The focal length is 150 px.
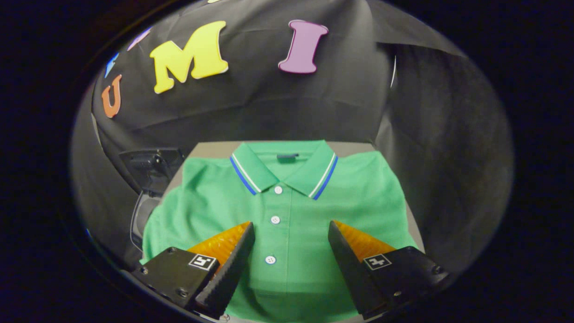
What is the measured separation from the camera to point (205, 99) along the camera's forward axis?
0.483 metres

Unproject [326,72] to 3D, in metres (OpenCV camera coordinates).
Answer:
(0.140, -0.372, 0.441)

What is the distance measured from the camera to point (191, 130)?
22.55 inches

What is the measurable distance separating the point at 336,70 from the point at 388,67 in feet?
0.687

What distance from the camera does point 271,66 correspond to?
428 millimetres

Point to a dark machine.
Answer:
(150,170)

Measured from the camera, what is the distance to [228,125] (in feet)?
1.953

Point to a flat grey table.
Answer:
(210, 148)

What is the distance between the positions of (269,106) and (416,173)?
0.623 metres

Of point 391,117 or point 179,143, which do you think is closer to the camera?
point 391,117

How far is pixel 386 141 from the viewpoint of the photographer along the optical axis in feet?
1.689

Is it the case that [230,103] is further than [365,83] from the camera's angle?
Yes

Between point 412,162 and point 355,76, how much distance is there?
40.9 centimetres

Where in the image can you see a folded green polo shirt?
(364, 196)

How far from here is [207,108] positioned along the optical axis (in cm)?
51.6

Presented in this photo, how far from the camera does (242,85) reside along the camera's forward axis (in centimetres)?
47.4

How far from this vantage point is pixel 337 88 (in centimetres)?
47.6

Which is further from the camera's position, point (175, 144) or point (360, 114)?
point (175, 144)

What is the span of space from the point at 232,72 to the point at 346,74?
0.413 metres

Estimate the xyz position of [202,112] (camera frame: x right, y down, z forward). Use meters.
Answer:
(-0.353, -0.235, 0.523)
